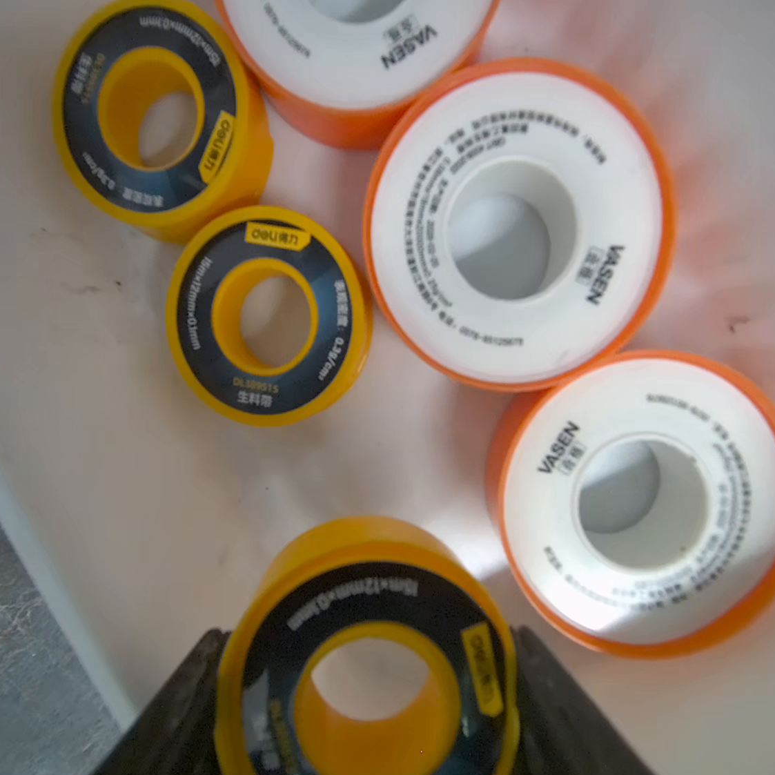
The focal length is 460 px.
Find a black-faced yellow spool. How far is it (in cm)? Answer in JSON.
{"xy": [367, 577], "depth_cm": 7.9}
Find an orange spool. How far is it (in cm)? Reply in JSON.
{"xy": [698, 396], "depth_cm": 11.0}
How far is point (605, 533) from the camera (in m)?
0.13
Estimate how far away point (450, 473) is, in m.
0.14
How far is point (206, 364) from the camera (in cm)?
12.5
